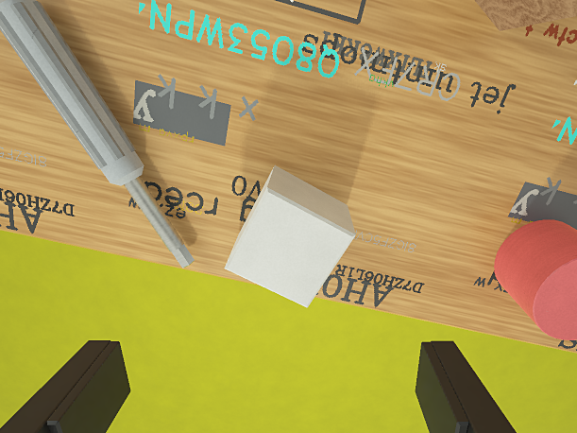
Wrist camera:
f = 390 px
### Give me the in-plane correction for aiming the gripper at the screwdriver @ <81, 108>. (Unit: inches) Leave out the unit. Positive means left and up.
[3.2, 2.3]

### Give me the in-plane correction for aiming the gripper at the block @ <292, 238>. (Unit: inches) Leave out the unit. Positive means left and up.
[-0.1, 0.4]

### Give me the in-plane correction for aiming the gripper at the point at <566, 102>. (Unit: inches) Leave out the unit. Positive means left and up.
[-4.7, 2.4]

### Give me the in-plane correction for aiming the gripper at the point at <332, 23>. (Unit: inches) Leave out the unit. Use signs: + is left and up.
[-0.7, 3.5]

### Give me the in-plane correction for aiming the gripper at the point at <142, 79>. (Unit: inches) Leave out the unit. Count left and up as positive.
[2.4, 2.7]

